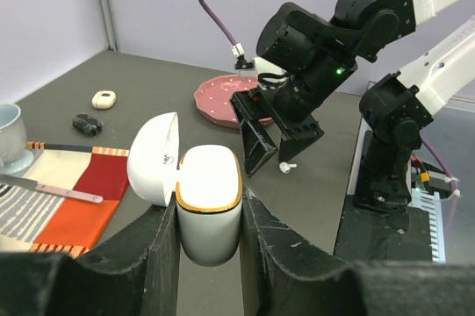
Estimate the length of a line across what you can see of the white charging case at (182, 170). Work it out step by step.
Real size ~ 5.4 cm
Edges: (145, 125), (238, 238)
Size in the image = sqrt((238 - 145)**2 + (238 - 125)**2) = 146 px
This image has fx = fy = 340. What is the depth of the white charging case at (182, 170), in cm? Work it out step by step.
Depth = focal length * real size / size in the image = 340 * 5.4 / 146 = 12.6 cm
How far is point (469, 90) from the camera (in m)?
0.701
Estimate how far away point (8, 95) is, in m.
0.771
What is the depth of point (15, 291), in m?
0.032
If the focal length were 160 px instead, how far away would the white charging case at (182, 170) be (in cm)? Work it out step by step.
Depth = focal length * real size / size in the image = 160 * 5.4 / 146 = 5.9 cm
